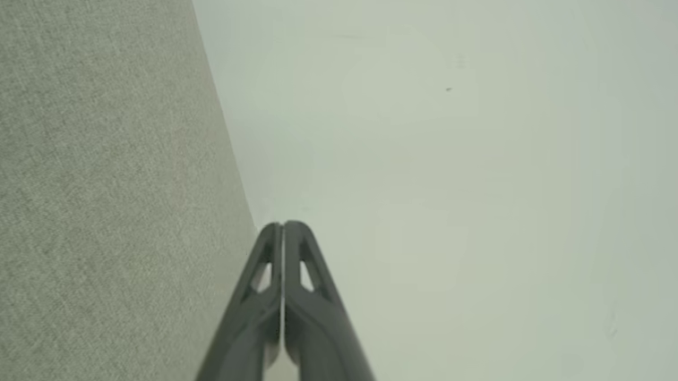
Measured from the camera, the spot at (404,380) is 77.7 cm away.
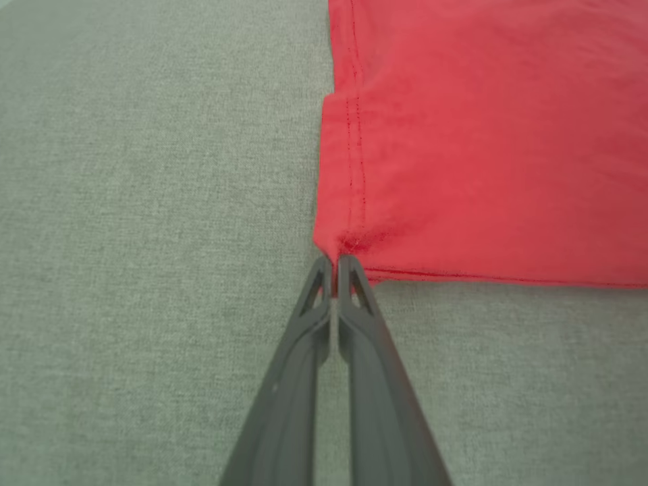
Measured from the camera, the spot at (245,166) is 16.6 cm away.
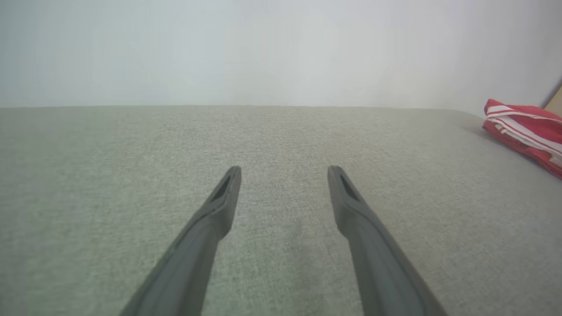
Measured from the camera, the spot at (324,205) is 15.7 cm away.
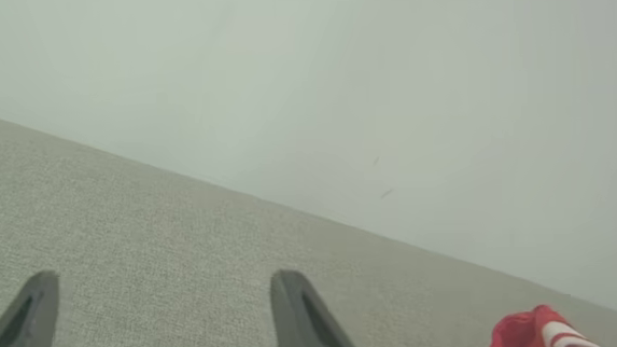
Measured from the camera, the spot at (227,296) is 31.4 cm away.
